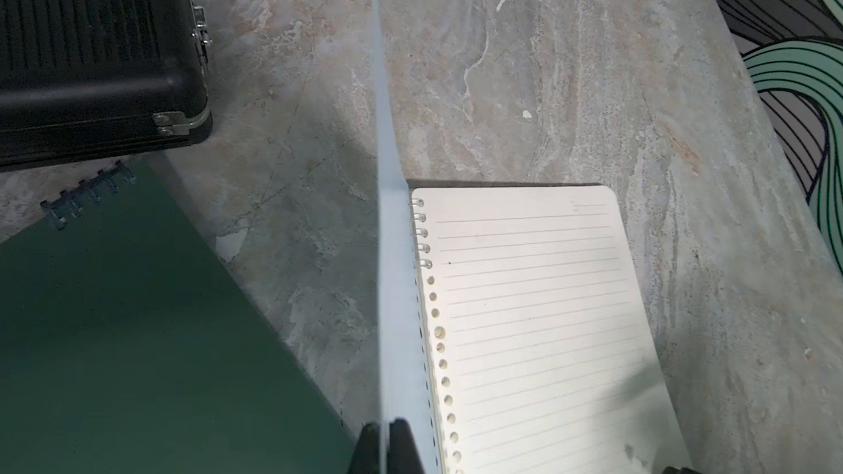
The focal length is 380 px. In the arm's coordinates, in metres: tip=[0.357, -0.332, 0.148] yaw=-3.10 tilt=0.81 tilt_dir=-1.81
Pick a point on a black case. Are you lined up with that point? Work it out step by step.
Black case: at (27, 37)
Going straight down, the gripper lands at: (321, 383)
Error right in the picture ≈ -0.140 m
Error up in the picture ≈ 0.140 m
Picture right, in the arm's axes = (cos(yaw), sin(yaw)) = (cos(-3.10), sin(-3.10)) = (-0.999, -0.042)
Picture up, in the arm's axes = (-sin(yaw), cos(yaw)) = (0.042, -0.999)
Move = error right × picture right + error up × picture up = -0.140 × (-0.999, -0.042) + 0.140 × (0.042, -0.999) = (0.146, -0.134) m
New position = tip + move = (0.357, -0.332) + (0.146, -0.134) = (0.503, -0.466) m
Distance to move = √(0.146² + (-0.134)²) = 0.198 m
Lined up (within 0.02 m)? 0.198 ≥ 0.02, so no
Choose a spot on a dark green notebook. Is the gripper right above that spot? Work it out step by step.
Dark green notebook: at (84, 403)
Going straight down, the gripper lands at: (321, 383)
Error right in the picture ≈ -0.114 m
Error up in the picture ≈ -0.005 m
Picture right, in the arm's axes = (cos(yaw), sin(yaw)) = (cos(-3.10), sin(-3.10)) = (-0.999, -0.042)
Picture up, in the arm's axes = (-sin(yaw), cos(yaw)) = (0.042, -0.999)
Move = error right × picture right + error up × picture up = -0.114 × (-0.999, -0.042) + (-0.005) × (0.042, -0.999) = (0.114, 0.010) m
New position = tip + move = (0.357, -0.332) + (0.114, 0.010) = (0.471, -0.322) m
Distance to move = √(0.114² + 0.010²) = 0.114 m
Lined up (within 0.02 m)? 0.114 ≥ 0.02, so no
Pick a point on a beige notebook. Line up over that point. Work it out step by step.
Beige notebook: at (556, 429)
Going straight down, the gripper lands at: (321, 383)
Error right in the picture ≈ 0.154 m
Error up in the picture ≈ -0.030 m
Picture right, in the arm's axes = (cos(yaw), sin(yaw)) = (cos(-3.10), sin(-3.10)) = (-0.999, -0.042)
Picture up, in the arm's axes = (-sin(yaw), cos(yaw)) = (0.042, -0.999)
Move = error right × picture right + error up × picture up = 0.154 × (-0.999, -0.042) + (-0.030) × (0.042, -0.999) = (-0.155, 0.024) m
New position = tip + move = (0.357, -0.332) + (-0.155, 0.024) = (0.202, -0.308) m
Distance to move = √((-0.155)² + 0.024²) = 0.157 m
Lined up before moving (within 0.02 m)? 0.157 ≥ 0.02, so no
